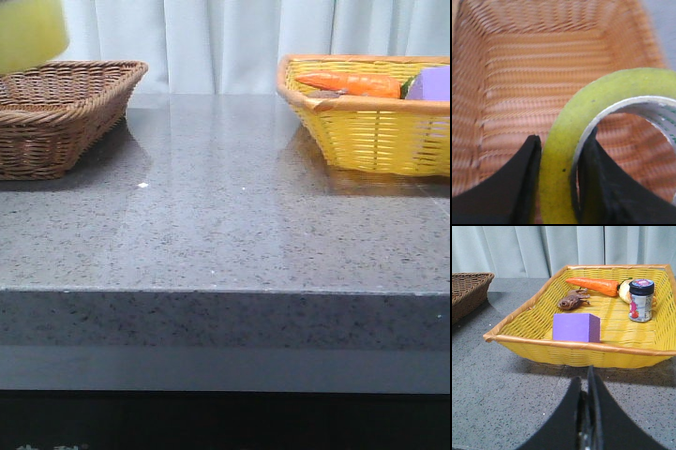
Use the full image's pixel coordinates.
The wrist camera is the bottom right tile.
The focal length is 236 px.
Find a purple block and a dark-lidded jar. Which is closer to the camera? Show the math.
Purple block: at (575, 327), depth ≈ 34.7 cm
Dark-lidded jar: at (641, 300), depth ≈ 46.3 cm
Depths: 34.7 < 46.3
Closer: purple block
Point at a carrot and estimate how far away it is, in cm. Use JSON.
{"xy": [593, 286], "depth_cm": 60.4}
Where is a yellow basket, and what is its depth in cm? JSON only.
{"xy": [593, 349], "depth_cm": 31.7}
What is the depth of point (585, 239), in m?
0.741
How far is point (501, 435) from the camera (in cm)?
29.5
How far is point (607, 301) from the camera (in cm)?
59.5
